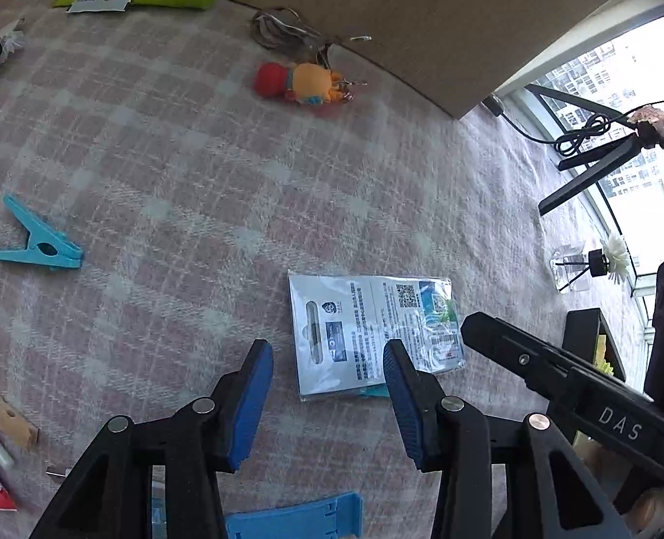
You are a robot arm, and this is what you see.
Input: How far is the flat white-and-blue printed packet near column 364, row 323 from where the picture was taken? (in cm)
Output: approximately 14.2 cm
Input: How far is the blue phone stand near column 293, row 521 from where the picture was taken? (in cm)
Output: approximately 11.8 cm
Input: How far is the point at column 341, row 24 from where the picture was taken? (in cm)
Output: approximately 16.1 cm
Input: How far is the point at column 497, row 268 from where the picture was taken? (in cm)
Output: approximately 21.3 cm
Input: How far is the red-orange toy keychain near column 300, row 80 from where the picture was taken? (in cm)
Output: approximately 14.1 cm
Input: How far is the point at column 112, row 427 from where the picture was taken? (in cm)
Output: approximately 6.0 cm
